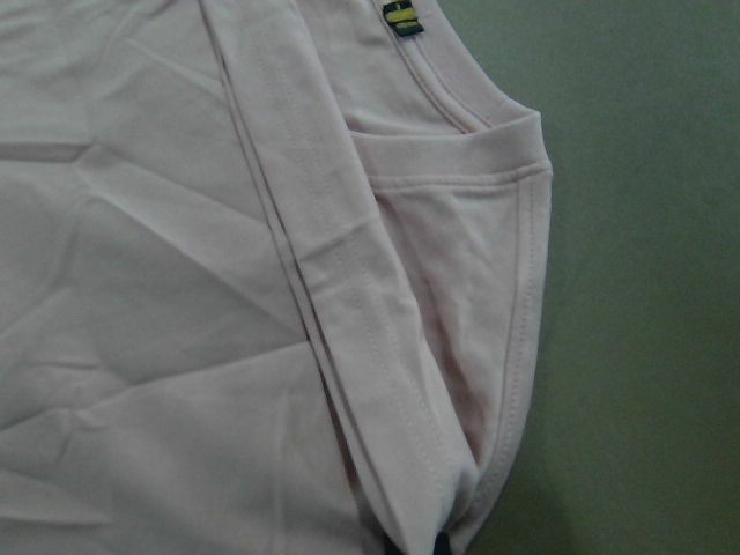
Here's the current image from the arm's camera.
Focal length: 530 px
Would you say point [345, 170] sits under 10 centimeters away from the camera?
No.

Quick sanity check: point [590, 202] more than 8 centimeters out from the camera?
Yes.

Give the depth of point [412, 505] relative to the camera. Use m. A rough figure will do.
That's 0.15 meters.

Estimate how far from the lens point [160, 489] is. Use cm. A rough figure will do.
I'd estimate 16 centimeters.

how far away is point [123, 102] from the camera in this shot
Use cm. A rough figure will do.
Close to 20 centimeters.

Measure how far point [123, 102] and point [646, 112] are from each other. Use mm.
Just about 195 millimeters.

